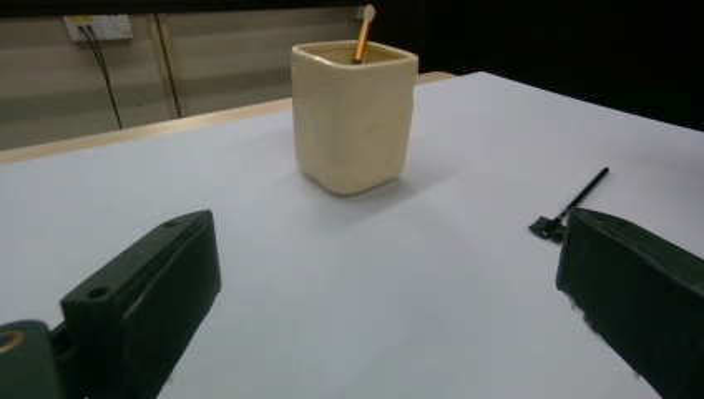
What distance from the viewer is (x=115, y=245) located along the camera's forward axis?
24.3cm

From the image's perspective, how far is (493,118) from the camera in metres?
0.475

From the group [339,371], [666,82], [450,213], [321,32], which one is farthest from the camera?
[321,32]

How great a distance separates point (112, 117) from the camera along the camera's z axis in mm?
1248

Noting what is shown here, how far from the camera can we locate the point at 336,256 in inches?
9.58

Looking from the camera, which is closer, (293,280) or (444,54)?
(293,280)

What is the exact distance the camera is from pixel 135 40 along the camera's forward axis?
1.202 meters

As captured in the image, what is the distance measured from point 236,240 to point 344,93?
12.7 cm

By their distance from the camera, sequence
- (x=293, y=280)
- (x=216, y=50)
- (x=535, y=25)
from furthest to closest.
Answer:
(x=216, y=50) > (x=535, y=25) > (x=293, y=280)

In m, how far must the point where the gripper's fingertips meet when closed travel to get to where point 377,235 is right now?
0.153

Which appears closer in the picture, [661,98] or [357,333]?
[357,333]

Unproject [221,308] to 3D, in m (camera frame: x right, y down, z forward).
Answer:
(-0.074, 0.062, 0.204)

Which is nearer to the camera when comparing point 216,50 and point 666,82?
point 666,82

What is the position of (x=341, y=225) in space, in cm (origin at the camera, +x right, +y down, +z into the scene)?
(-0.8, 2.0, 27.2)

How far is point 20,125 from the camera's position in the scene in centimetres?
110.4

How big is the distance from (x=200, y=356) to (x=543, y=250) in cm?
23.3

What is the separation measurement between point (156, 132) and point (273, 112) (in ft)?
0.505

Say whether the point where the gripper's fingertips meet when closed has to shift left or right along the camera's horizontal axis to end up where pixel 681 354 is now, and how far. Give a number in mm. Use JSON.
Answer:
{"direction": "right", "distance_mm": 42}

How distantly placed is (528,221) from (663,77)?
0.892 metres

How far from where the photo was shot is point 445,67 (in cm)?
142.5

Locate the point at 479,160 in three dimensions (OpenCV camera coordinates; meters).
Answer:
(0.133, -0.040, 0.373)

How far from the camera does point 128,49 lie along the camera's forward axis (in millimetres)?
1197

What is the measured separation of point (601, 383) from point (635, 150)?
344 mm

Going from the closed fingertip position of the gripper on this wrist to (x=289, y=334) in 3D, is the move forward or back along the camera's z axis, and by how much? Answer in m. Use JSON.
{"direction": "forward", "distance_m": 0.079}

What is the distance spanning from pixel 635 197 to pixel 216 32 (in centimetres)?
144.3

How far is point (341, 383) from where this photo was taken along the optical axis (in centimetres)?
17.1

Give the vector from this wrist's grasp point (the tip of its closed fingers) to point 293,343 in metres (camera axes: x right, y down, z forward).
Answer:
(-0.041, 0.069, 0.075)
